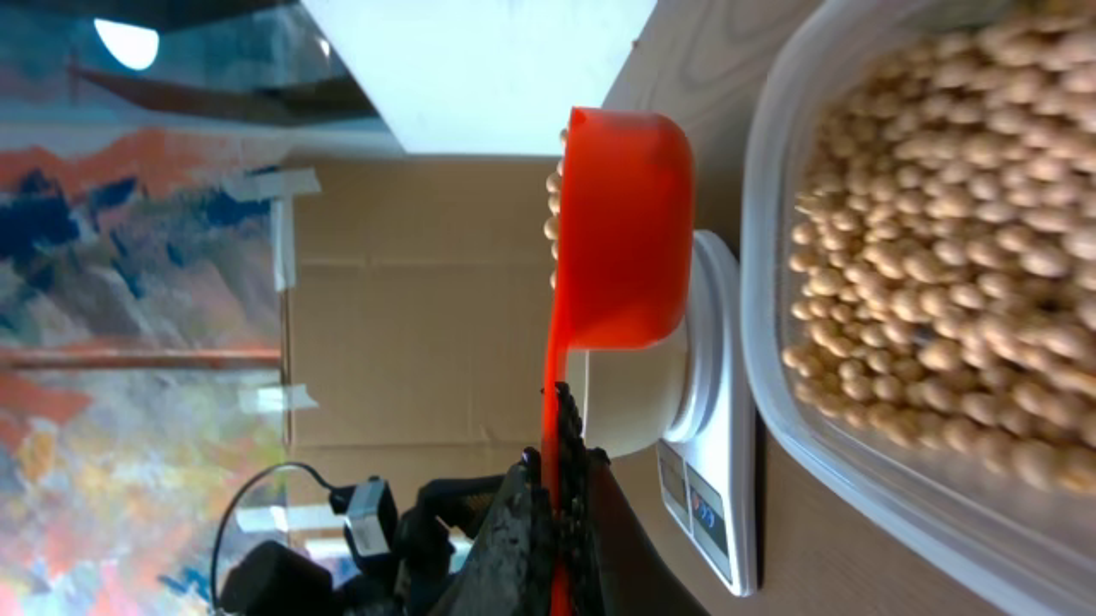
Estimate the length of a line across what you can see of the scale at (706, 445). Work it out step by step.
True size ≈ 21.8 cm
Opposite edges: (701, 231), (708, 561)
Size in the image = √((708 − 701)² + (561 − 231)²) = 330 px
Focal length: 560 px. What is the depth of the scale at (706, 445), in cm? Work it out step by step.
Distance = focal length × true size ÷ size in the image = 560 × 21.8 ÷ 330 = 37.0 cm
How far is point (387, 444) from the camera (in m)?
1.166
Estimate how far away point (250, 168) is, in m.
1.170
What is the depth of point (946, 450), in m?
0.116
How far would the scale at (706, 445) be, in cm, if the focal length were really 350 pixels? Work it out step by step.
Distance = focal length × true size ÷ size in the image = 350 × 21.8 ÷ 330 = 23.1 cm
